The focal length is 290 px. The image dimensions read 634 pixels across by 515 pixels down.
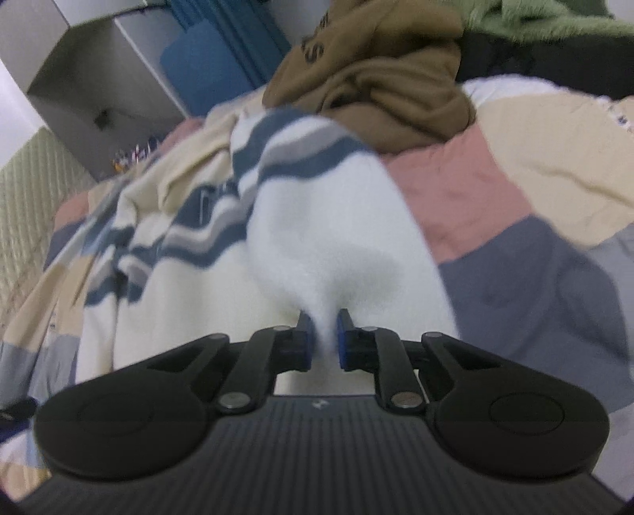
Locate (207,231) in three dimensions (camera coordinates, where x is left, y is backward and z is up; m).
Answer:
(0.144, -0.355, 0.019)

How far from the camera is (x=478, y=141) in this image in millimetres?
282

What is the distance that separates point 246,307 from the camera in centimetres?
25.0

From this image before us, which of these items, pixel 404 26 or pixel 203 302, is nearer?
pixel 203 302

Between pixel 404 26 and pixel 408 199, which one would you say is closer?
pixel 408 199

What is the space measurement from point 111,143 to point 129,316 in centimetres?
156.5

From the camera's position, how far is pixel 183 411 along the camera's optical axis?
48mm

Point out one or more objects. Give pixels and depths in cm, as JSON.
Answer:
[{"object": "brown hoodie", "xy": [380, 79], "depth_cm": 33.6}]

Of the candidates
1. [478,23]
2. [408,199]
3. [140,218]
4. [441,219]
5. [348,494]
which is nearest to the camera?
[348,494]

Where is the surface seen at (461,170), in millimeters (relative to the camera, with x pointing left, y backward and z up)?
(-145, -272, 78)

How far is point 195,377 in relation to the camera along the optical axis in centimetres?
6.1

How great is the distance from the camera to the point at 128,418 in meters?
0.042

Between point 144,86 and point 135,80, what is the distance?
0.221 ft

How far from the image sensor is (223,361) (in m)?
0.079

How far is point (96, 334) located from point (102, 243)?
0.386 metres

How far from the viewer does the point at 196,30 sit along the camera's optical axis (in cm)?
109.8

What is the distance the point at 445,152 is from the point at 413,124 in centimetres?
5.8

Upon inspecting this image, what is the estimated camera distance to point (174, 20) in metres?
1.481
